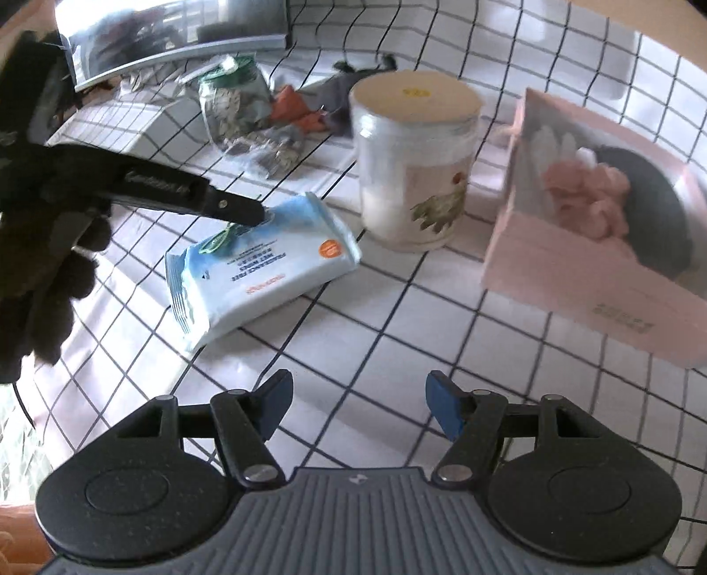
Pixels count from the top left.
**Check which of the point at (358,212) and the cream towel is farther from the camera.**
not found

**what depth is the pink box at (597,247) at
Report lengths in cm. Roughly is fine.**
13 centimetres

**i need the depth for the point at (499,220)
Report lengths in cm. Roughly is fine.**
17 centimetres

